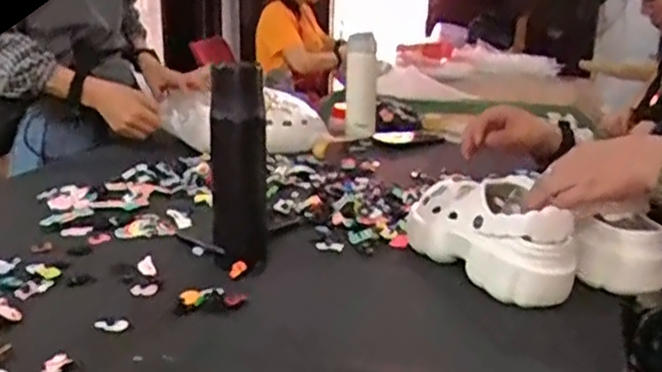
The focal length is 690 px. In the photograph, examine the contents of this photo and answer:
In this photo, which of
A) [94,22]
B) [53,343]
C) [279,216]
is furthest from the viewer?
[94,22]

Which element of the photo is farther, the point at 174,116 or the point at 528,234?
the point at 174,116

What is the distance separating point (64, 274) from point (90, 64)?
0.876m

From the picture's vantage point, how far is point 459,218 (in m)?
0.825

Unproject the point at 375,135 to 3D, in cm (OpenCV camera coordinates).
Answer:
(10.2, -11.7, 158.4)

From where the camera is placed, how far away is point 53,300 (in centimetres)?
73.6

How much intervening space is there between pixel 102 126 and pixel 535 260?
96.6 centimetres

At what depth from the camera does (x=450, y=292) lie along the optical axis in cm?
77.2

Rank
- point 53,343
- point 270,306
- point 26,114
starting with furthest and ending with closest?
point 26,114, point 270,306, point 53,343

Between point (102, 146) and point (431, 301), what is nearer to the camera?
point (431, 301)

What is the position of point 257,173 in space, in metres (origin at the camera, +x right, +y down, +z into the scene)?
(-0.090, -0.016, 0.852)

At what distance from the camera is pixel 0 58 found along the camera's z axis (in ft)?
4.188

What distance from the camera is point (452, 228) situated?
82.7 cm

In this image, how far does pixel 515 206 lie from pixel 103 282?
1.650 ft

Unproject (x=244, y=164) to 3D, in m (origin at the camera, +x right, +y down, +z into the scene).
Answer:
(-0.104, -0.026, 0.832)

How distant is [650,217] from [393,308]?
318 millimetres

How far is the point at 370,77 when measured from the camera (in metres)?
1.565

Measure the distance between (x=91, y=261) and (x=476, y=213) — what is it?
460 millimetres

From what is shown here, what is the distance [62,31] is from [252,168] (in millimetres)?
751

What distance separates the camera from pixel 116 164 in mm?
1402

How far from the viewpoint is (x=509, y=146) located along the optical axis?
0.994m

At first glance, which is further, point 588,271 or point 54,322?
point 588,271

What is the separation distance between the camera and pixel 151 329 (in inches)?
26.85
